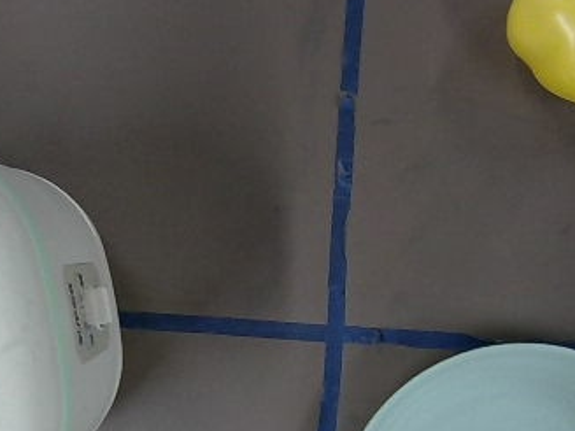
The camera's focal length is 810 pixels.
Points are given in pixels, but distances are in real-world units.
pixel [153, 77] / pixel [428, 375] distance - 9.0 inches.
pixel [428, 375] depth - 17.3 inches.
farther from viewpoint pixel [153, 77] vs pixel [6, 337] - Pixel [153, 77].
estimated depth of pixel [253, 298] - 18.3 inches.
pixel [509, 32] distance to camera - 17.5 inches.
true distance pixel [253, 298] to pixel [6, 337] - 7.8 inches.
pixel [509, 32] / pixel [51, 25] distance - 10.0 inches.
